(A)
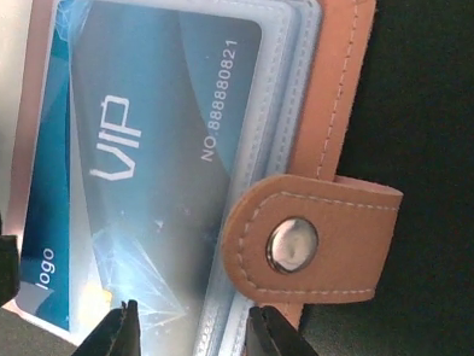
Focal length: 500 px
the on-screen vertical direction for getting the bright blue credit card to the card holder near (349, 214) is down
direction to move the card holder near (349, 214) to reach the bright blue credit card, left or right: left
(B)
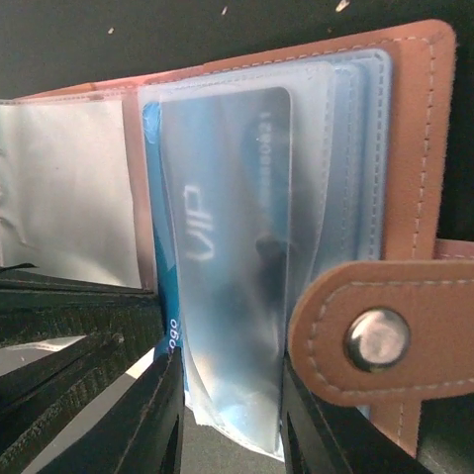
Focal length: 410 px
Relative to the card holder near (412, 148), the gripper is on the left.
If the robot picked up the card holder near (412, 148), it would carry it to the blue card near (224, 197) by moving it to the left in the frame.
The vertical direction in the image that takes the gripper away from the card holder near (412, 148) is down.
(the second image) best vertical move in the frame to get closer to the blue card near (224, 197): up
